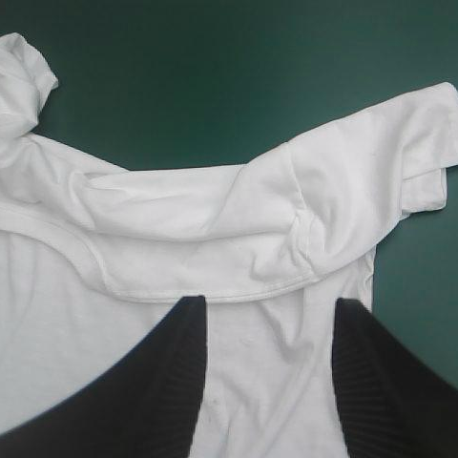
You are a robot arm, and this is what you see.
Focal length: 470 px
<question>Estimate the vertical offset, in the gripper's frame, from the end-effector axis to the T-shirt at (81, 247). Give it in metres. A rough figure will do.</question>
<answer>Down 0.11 meters.</answer>
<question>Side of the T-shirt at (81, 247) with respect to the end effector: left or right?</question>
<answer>Left.</answer>
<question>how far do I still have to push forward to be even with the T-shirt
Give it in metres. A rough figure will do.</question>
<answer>Approximately 0.28 meters.</answer>
